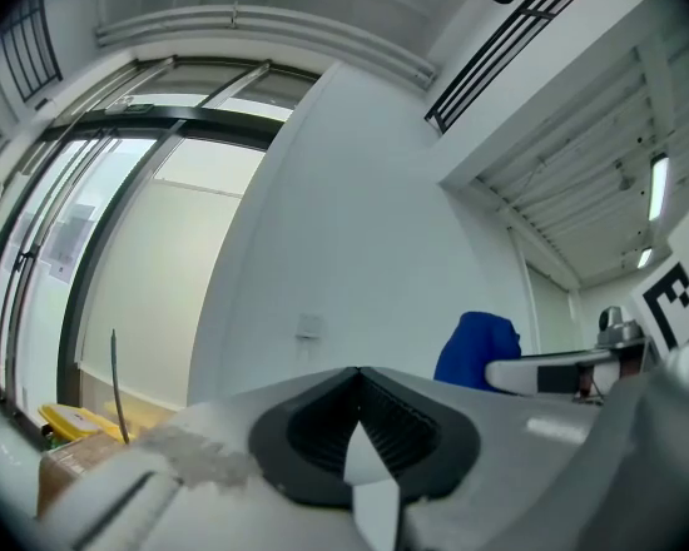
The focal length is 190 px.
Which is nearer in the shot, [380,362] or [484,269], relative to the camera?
[380,362]

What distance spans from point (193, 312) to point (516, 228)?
2924 mm

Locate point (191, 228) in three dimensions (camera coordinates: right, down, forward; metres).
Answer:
(-0.892, -0.266, 0.906)

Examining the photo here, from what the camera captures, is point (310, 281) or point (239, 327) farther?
point (310, 281)

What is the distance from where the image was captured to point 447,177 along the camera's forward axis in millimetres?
1237

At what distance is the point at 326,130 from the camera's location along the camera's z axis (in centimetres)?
102.3

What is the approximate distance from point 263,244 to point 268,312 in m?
0.26

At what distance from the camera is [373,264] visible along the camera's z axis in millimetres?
835

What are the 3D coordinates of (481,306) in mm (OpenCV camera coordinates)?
(871, 202, 1027)

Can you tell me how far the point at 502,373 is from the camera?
0.11 metres

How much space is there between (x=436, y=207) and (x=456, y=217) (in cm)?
21.2

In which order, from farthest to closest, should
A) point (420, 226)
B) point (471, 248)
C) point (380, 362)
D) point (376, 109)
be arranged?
point (376, 109) → point (471, 248) → point (420, 226) → point (380, 362)

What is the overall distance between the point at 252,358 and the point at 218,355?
0.11 metres

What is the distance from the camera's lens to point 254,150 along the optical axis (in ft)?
4.07

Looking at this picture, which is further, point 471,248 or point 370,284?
point 471,248

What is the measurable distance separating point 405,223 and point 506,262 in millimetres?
1191

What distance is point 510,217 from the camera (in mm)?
1533

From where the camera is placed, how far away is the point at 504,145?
866 millimetres

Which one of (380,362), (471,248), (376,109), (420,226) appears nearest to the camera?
(380,362)

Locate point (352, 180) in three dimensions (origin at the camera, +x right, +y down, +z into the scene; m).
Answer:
(0.042, -0.515, 0.951)

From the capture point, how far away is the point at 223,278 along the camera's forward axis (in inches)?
22.76

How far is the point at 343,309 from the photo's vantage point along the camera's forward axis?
72.2 centimetres

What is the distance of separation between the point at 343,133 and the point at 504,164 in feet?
4.66
